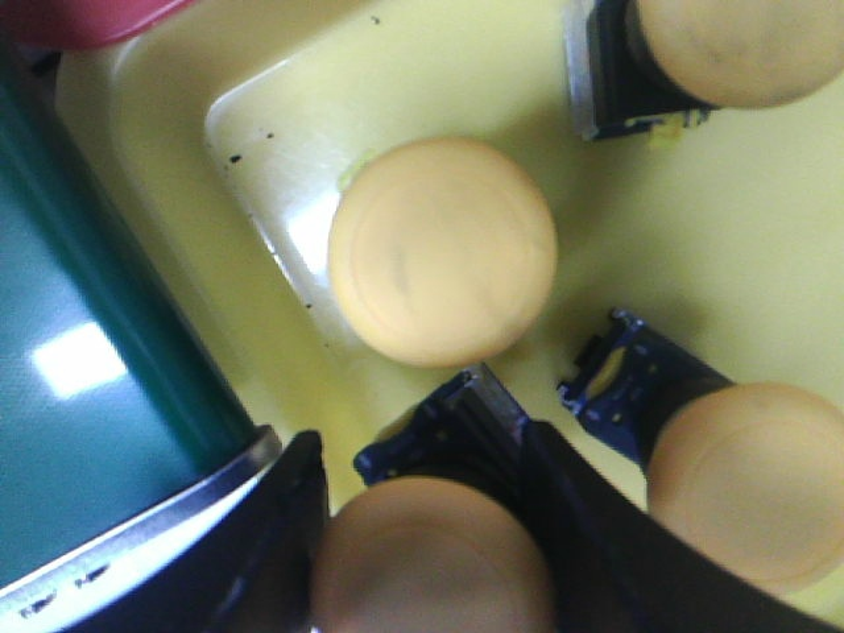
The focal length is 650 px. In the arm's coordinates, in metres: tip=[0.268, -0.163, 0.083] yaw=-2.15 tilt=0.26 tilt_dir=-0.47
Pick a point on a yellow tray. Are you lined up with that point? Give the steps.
Yellow tray: at (224, 124)
Going straight down, the gripper lands at: (434, 479)
Error right in the image ≈ -0.056 m
Error up in the image ≈ 0.075 m
Image right, in the arm's axes = (cos(yaw), sin(yaw)) = (cos(-2.15), sin(-2.15)) = (-0.547, -0.837)
Image up, in the arm's axes = (-sin(yaw), cos(yaw)) = (0.837, -0.547)
Move = error right * image right + error up * image up = -0.056 * (-0.547, -0.837) + 0.075 * (0.837, -0.547) = (0.093, 0.006) m
Goal = tip + move = (0.268, -0.163) + (0.093, 0.006) = (0.361, -0.157) m
Length of the move = sqrt(0.093^2 + 0.006^2) = 0.093 m
Lined up (within 0.02 m)? 0.093 >= 0.02, so no
